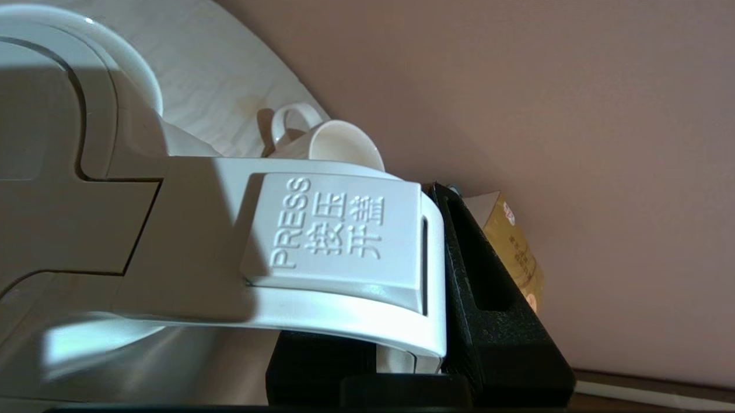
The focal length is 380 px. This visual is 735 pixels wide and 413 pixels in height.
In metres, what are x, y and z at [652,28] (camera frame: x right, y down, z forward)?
(0.209, -0.131, 0.273)

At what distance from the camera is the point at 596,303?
53.1 cm

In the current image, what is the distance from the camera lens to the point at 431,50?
35.6cm

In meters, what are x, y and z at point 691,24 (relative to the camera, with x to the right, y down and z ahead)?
(0.229, -0.129, 0.263)

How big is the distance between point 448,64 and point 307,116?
143 mm

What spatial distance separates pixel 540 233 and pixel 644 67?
23.3 cm

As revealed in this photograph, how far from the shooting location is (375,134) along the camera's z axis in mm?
466

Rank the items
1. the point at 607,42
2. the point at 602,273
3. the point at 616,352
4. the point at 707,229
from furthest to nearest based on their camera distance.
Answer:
the point at 616,352 → the point at 602,273 → the point at 707,229 → the point at 607,42

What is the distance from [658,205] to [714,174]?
54 millimetres

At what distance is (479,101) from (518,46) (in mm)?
66

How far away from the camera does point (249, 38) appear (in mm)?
407

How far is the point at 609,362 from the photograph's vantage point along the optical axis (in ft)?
2.110

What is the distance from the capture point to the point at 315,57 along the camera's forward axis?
0.415m

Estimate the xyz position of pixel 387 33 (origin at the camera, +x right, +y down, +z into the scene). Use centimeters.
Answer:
(1.9, -16.6, 36.1)

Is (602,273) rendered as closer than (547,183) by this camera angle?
No

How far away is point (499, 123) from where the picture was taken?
15.11 inches

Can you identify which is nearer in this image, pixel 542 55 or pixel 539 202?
pixel 542 55

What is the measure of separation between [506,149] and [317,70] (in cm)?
22.7

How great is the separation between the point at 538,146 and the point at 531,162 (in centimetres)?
2.2

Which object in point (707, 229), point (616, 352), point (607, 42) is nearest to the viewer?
point (607, 42)

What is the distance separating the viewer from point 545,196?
43.0cm

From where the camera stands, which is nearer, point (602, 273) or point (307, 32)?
point (307, 32)

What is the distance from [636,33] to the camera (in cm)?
28.0
